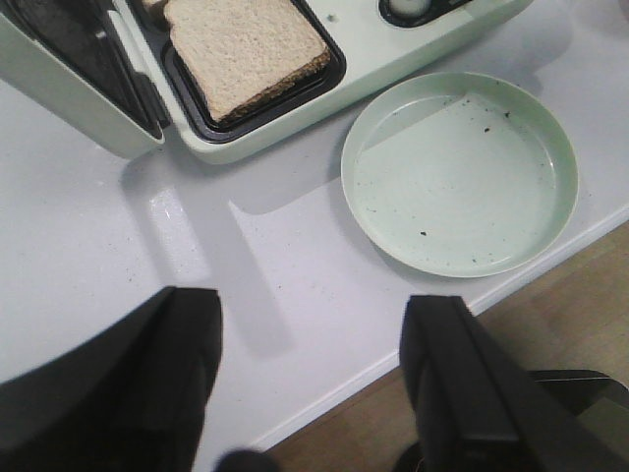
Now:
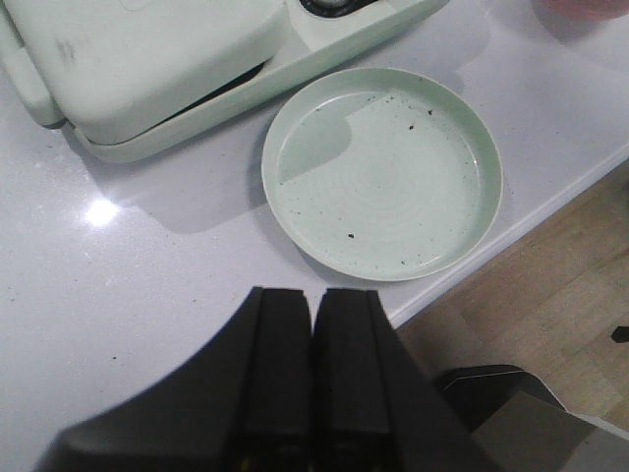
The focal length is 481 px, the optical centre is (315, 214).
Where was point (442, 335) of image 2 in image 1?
[521, 336]
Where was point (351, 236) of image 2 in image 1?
[423, 234]
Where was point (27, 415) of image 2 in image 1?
hidden
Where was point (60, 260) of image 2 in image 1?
[168, 247]
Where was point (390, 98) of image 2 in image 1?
[466, 101]
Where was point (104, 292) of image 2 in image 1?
[204, 276]
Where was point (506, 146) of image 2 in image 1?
[586, 147]
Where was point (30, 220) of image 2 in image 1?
[145, 212]
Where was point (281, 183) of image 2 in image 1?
[359, 183]
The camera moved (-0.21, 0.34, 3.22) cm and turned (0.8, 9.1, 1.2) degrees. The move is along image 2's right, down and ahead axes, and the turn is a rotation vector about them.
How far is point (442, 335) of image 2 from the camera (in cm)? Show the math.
Match in image 1: (521, 336)
Lens distortion: small
Without the rotation = (521, 336) rotated by (-0.8, -9.1, -1.2) degrees = (439, 333)
Disparity in x = 439 − 442 = -3 px, too small to triangulate
Depth ≈ 108.6 cm
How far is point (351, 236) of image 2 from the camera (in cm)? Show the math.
Match in image 1: (423, 234)
Lens distortion: small
Without the rotation = (423, 234) rotated by (-0.8, -9.1, -1.2) degrees = (345, 239)
Disparity in x = 345 − 351 = -6 px, too small to triangulate
Depth ≈ 36.3 cm
